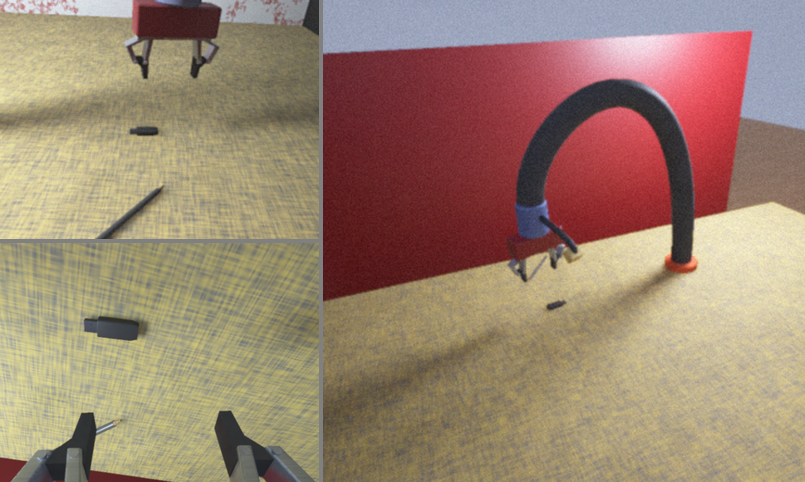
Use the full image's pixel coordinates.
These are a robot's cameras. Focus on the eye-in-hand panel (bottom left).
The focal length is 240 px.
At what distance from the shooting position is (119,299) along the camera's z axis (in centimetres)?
20.7

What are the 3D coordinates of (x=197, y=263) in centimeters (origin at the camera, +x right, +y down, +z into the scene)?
(3.0, -7.7, 19.1)

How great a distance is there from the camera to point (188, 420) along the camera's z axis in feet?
1.024

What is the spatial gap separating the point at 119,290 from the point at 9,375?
0.528ft

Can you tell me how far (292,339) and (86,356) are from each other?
201mm

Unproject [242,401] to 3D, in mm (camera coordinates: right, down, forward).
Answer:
(96, 45, 292)

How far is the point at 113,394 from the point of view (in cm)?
28.0

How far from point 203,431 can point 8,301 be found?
268 millimetres

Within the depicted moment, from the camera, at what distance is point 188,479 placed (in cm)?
41.2

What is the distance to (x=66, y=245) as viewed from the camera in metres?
0.179

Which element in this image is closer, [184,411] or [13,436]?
[184,411]

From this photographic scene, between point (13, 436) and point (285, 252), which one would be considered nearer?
point (285, 252)

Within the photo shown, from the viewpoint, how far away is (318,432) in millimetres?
334

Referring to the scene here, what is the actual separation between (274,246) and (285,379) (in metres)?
0.144

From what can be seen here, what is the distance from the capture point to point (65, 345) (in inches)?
9.27

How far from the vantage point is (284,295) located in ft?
0.692

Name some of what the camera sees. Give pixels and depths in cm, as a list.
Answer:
- plug [113, 328]: 21.5 cm
